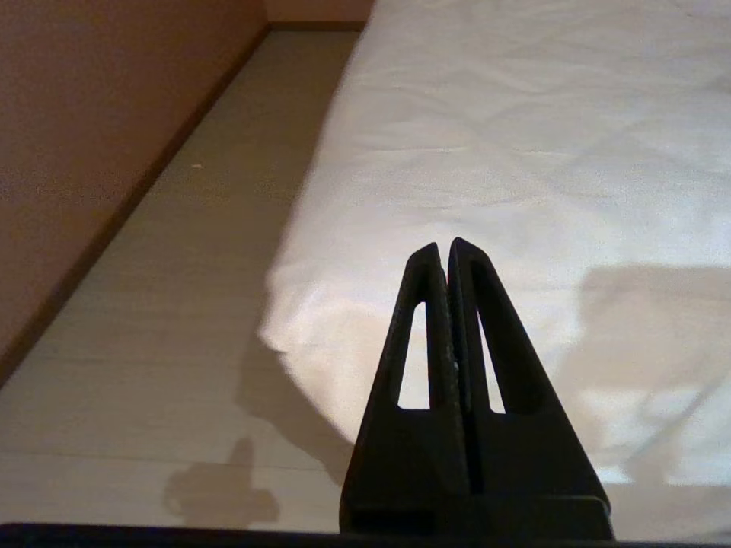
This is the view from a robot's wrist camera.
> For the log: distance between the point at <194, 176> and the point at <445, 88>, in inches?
Approx. 45.4 inches
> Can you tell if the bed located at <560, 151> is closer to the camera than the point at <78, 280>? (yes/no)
Yes
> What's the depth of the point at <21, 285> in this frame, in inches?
Approx. 43.7 inches
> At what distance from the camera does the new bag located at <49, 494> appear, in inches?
New bag not visible
